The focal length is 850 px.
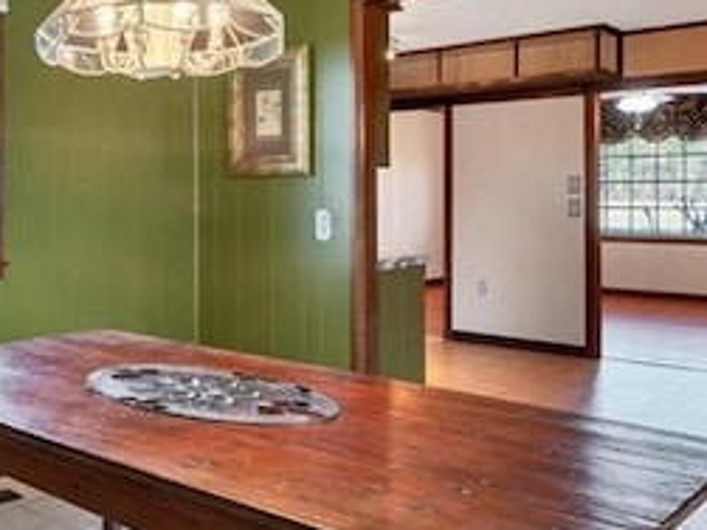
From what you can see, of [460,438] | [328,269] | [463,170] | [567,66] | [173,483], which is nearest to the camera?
[173,483]

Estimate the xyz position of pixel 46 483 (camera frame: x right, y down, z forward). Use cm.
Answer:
(-67, 48, 181)

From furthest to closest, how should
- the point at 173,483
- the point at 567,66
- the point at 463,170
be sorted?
the point at 463,170 → the point at 567,66 → the point at 173,483

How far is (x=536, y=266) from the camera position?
7182 millimetres

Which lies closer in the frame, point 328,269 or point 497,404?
point 497,404

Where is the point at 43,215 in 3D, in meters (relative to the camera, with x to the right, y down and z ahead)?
(-1.41, -0.22, 3.69)

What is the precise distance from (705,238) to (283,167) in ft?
24.3

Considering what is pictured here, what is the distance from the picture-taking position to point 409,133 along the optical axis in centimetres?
991

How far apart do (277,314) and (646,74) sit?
3.70m

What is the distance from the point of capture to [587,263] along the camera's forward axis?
6910mm

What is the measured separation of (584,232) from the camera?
22.7 ft

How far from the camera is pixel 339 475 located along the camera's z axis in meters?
1.58

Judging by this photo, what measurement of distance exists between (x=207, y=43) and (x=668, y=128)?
8.96 m

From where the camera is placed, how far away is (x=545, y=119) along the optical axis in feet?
23.4

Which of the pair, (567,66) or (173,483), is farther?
(567,66)

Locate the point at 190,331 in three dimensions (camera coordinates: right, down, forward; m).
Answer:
(-0.88, 0.35, 4.50)

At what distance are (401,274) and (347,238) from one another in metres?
0.86

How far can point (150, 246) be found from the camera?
4.24 meters

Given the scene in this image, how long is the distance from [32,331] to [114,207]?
735mm

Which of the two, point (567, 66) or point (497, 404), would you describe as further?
point (567, 66)

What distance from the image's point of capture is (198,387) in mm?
2125

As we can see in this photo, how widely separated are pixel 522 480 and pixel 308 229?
260cm

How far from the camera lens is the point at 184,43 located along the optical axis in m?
2.13
